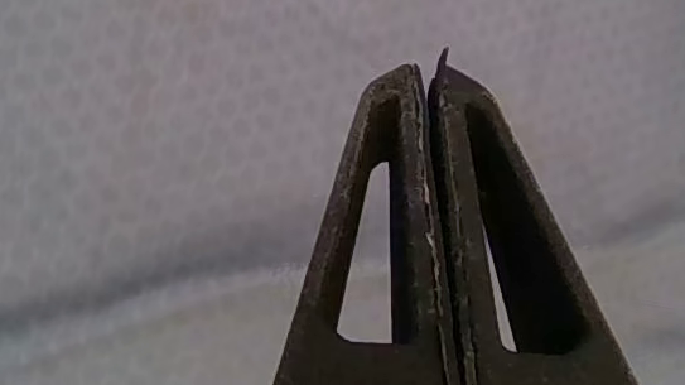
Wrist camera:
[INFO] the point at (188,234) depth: 26.1 cm
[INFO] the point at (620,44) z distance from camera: 30.0 cm
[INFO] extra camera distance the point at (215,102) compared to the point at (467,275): 17.0 cm
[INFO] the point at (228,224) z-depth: 26.8 cm
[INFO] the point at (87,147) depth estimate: 24.3 cm
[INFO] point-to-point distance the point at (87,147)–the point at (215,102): 4.2 cm
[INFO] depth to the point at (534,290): 9.6 cm
